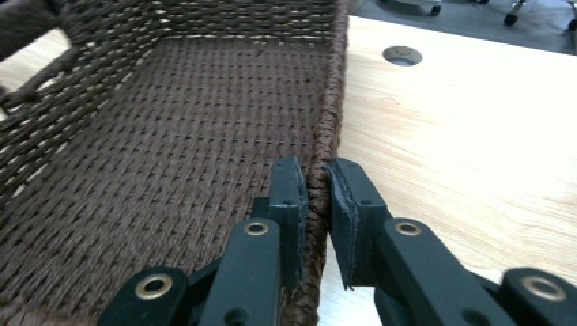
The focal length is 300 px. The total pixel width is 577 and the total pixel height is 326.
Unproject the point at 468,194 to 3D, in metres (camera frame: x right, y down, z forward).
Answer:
(0.148, 0.025, 0.238)

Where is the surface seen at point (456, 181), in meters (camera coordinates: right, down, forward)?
(0.143, 0.015, 0.247)

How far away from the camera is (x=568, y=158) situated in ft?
0.841

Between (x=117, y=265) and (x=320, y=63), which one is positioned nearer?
(x=117, y=265)

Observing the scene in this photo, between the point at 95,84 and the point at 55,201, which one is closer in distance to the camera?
the point at 55,201

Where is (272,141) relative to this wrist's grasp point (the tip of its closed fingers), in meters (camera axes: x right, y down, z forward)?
(-0.022, -0.028, 0.152)

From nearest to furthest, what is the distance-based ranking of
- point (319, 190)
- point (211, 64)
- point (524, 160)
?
point (319, 190) < point (524, 160) < point (211, 64)

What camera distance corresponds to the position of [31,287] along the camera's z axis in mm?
185

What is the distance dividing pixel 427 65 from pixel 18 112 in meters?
0.412

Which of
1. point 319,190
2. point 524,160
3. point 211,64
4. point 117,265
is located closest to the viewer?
point 319,190

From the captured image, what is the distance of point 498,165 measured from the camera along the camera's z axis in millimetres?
256

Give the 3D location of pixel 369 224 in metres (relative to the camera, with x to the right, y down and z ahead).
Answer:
(0.022, 0.016, 0.079)

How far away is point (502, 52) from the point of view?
371 mm

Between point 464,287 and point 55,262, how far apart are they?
0.783 ft

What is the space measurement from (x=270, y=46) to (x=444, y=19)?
5.573 ft

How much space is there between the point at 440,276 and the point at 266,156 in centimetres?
20.3

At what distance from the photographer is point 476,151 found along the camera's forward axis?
0.876 feet

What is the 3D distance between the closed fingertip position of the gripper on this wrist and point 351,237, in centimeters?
3.5

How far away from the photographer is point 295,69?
341 mm

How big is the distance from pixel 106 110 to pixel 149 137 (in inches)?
2.73

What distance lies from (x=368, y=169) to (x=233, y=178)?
0.117 m

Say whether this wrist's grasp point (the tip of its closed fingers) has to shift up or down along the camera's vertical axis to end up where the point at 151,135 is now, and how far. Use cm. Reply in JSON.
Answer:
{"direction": "up", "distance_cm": 3.4}

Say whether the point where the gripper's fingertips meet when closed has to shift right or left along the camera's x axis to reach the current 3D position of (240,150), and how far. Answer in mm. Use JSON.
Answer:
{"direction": "left", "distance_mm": 49}

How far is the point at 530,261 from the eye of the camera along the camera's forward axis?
200 mm

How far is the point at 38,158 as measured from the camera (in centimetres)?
24.6

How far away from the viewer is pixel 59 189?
0.765ft

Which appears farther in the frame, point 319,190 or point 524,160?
point 524,160
